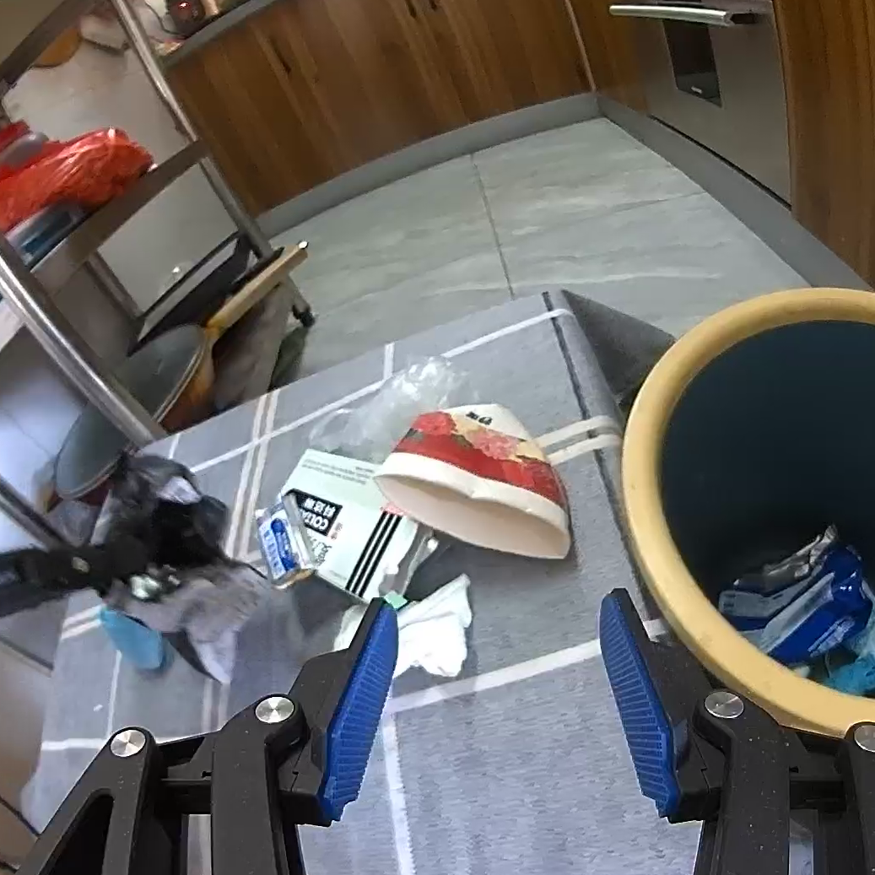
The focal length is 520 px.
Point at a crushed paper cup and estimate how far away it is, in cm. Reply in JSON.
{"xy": [465, 472], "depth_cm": 24.2}
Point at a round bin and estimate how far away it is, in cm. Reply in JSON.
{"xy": [802, 412], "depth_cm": 31.3}
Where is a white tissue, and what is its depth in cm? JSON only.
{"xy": [432, 629], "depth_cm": 23.7}
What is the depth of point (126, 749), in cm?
5.8
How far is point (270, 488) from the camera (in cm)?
36.2
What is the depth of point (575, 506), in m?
0.269
